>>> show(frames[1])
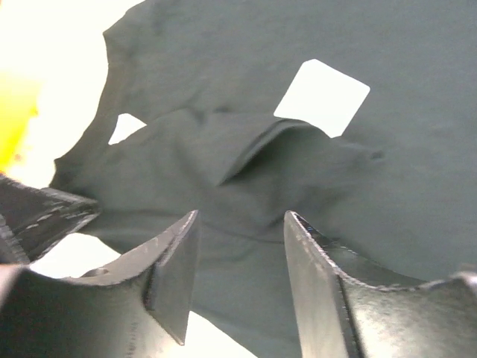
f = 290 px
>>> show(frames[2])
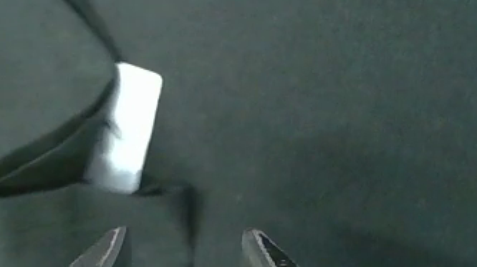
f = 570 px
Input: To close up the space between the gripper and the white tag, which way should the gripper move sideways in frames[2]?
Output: left
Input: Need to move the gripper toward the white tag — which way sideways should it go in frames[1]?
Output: right
